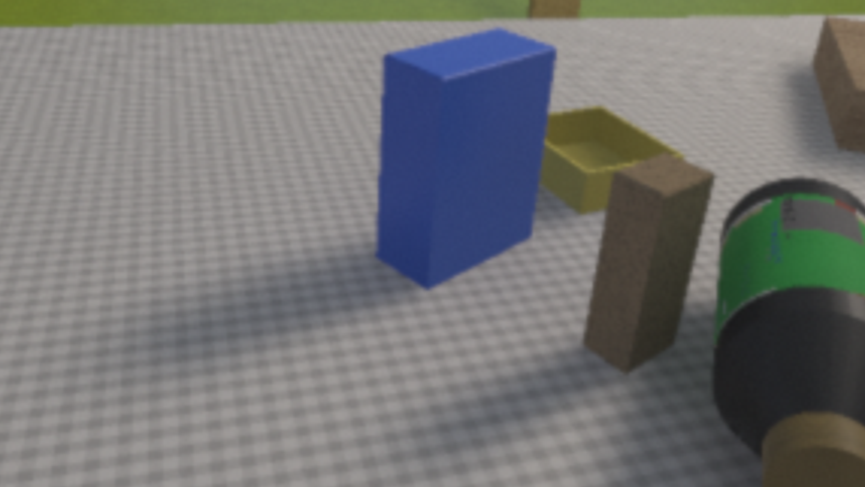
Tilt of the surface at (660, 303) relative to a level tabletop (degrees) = 90
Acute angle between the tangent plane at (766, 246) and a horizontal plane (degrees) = 39
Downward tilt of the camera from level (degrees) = 31
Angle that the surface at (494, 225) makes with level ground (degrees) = 90
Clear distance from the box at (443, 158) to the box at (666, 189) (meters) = 0.060
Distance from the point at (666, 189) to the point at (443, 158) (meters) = 0.082
